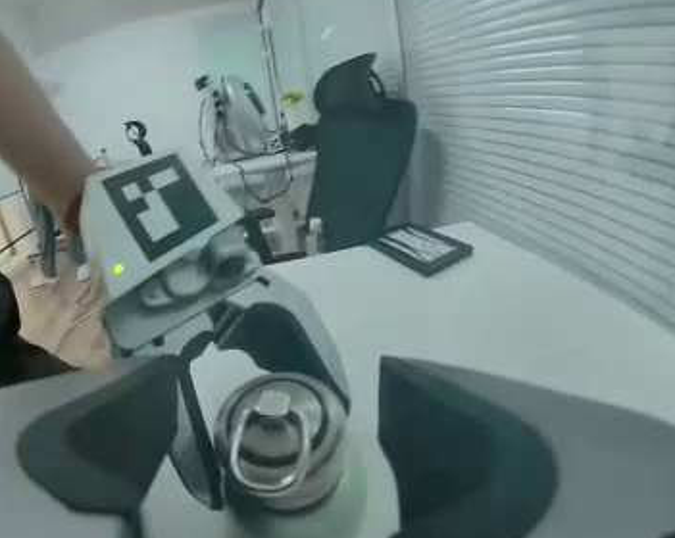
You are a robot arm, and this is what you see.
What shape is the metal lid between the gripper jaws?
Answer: Round, with a loop handle
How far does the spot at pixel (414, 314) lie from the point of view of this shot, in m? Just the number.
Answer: 0.38
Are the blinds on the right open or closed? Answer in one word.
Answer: Closed
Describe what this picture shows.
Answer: Gripper jaws surround a metal-topped container at a white table, with another gripper-like device bearing a square black-and-white marker nearby and an office space behind.
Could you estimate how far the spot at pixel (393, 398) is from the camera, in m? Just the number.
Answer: 0.09
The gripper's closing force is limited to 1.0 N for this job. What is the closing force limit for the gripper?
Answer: The gripper's closing force is limited to 1.0 N.
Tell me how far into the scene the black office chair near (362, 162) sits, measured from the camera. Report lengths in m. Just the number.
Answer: 0.79
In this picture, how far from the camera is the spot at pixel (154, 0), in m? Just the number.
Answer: 2.22
